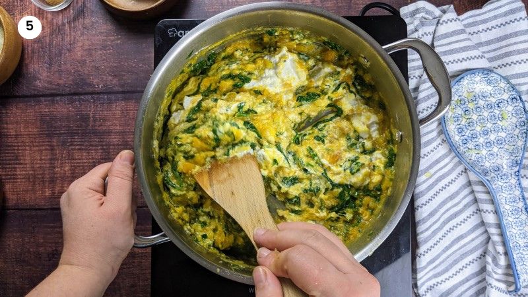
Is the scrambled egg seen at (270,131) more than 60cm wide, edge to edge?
no

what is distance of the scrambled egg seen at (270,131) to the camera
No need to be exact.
Estimated at 72cm.

